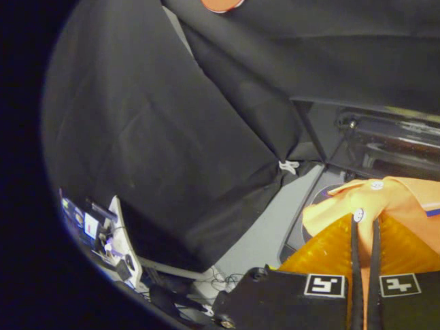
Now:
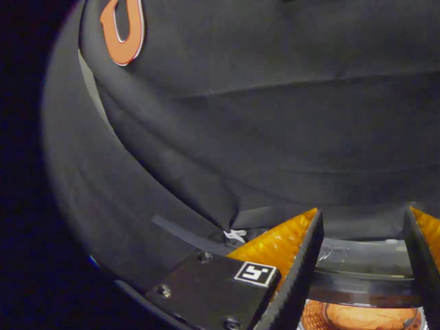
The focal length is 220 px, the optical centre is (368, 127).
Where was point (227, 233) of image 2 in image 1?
[282, 163]
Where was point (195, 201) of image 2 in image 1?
[260, 129]
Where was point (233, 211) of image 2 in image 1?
[293, 142]
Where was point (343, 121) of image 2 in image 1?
[412, 68]
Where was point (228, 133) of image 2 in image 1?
[315, 69]
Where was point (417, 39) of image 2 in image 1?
out of view
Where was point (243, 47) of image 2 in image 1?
[343, 7]
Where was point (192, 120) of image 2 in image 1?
[283, 57]
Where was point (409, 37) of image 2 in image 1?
out of view
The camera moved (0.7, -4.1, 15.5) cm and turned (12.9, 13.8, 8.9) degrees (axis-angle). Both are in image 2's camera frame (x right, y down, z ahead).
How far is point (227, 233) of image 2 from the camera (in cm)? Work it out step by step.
In image 1: (282, 163)
Lens distortion: too large to triangulate
Depth by eye ~ 80.8 cm
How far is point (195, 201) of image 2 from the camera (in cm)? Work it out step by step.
In image 1: (260, 129)
Lens distortion: too large to triangulate
Depth by eye ~ 66.0 cm
